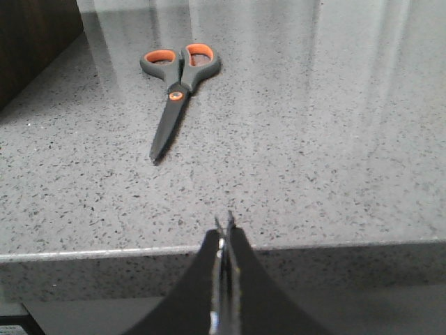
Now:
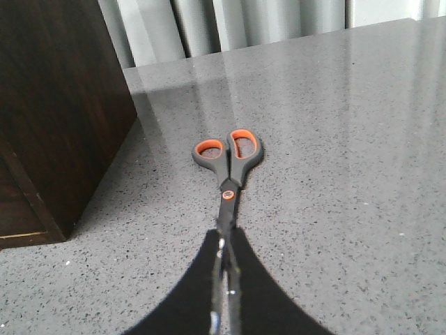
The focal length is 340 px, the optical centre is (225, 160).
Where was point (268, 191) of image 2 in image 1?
[221, 98]
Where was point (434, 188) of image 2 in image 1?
[392, 101]
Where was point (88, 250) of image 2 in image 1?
[4, 140]
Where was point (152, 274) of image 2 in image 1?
[77, 163]
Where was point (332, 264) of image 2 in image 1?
[280, 158]
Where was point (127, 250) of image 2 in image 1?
[51, 142]
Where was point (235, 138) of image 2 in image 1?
[191, 53]
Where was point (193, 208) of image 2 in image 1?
[135, 109]
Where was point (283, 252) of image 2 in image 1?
[230, 148]
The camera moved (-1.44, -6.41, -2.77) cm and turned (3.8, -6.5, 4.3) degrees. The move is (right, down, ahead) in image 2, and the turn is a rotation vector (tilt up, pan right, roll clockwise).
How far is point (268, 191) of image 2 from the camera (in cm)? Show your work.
In image 1: (221, 98)
Lens distortion: small
Corrected for the turn = (221, 98) rotated by (-3.8, 6.5, -4.3) degrees = (256, 120)
Shift in y = 120 - 191 = -71 px
Pixels from centre = 120 - 160 = -40 px
Depth = (focal length * move down - pixels from centre * move ahead) / shift = (340 * (-6.41) - (-40) * (-2.77)) / (-71) = (-2179.4 - 110.8) / (-71) = -2290.2 / (-71) = 32.3 cm
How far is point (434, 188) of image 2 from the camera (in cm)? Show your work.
In image 1: (392, 101)
Lens distortion: small
Corrected for the turn = (392, 101) rotated by (-3.8, 6.5, -4.3) degrees = (436, 106)
Shift in y = 106 - 188 = -82 px
Pixels from centre = 106 - 160 = -54 px
Depth = (focal length * move down - pixels from centre * move ahead) / shift = (340 * (-6.41) - (-54) * (-2.77)) / (-82) = (-2179.4 - 149.58) / (-82) = -2328.98 / (-82) = 28.4 cm
